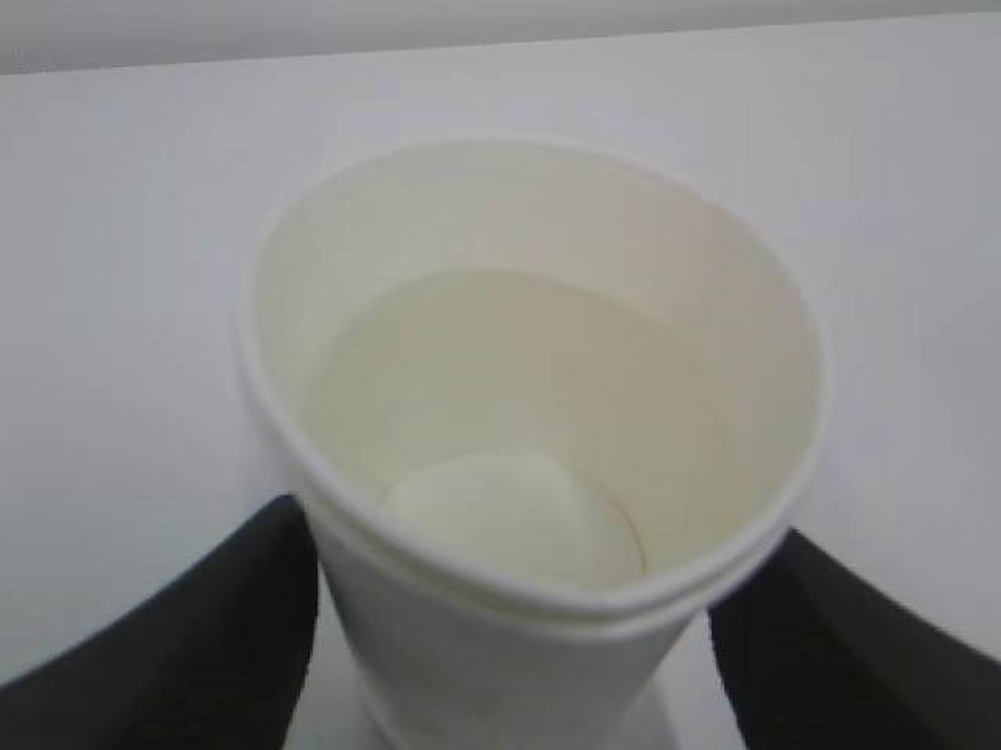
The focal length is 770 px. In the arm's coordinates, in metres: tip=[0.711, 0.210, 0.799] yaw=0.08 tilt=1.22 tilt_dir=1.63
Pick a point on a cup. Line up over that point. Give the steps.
Cup: pixel (532, 407)
Going straight down, the gripper lands at: (498, 679)
Offset right in the picture ≈ 0.004 m
Offset up in the picture ≈ 0.038 m
Picture right, in the arm's axes = (cos(yaw), sin(yaw)) = (cos(0.08), sin(0.08)) = (0.997, 0.080)
Picture up, in the arm's axes = (-sin(yaw), cos(yaw)) = (-0.080, 0.997)
Move = offset right * picture right + offset up * picture up = 0.004 * (0.997, 0.080) + 0.038 * (-0.080, 0.997) = (0.001, 0.038) m
Goal = tip + move = (0.711, 0.210) + (0.001, 0.038) = (0.712, 0.248) m
Length of the move = sqrt(0.001^2 + 0.038^2) = 0.038 m
Lined up to begin with (within 0.02 m)? 0.038 >= 0.02, so no
